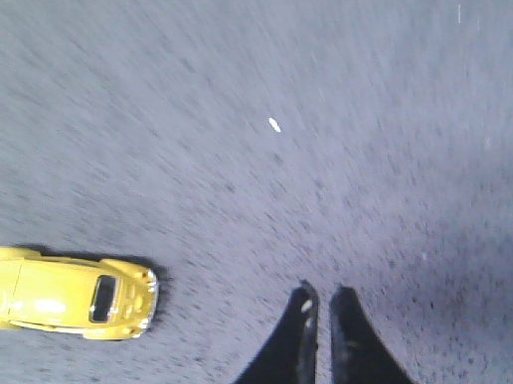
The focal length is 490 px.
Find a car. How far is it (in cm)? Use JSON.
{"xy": [102, 300], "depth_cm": 27.8}
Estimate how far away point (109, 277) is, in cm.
28.3
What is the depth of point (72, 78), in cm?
34.8
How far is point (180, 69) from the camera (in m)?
0.352
